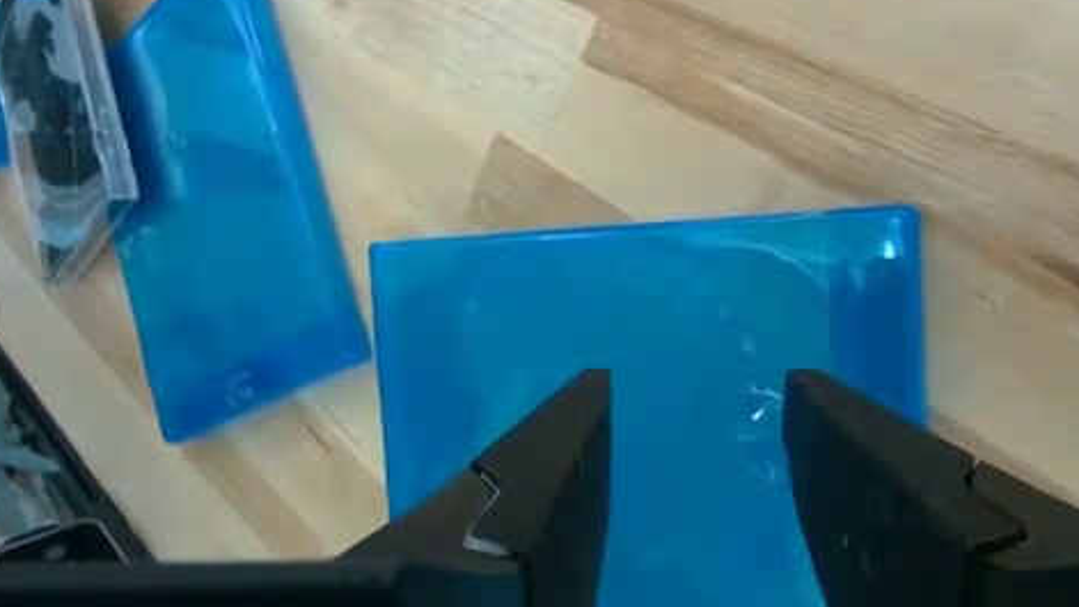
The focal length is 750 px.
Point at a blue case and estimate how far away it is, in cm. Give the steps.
Pixel: (241, 294)
Edge pixels: (156, 1), (270, 402)
Size in pixels = √((270 - 156)² + (402 - 1)²) = 417 px
Actual size ≈ 16.9 cm
Distance from the camera = focal length × actual size / size in pixels = 750 × 16.9 / 417 = 30.4 cm
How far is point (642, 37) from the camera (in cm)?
19.6
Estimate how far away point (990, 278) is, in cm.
15.7
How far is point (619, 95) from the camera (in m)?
0.201
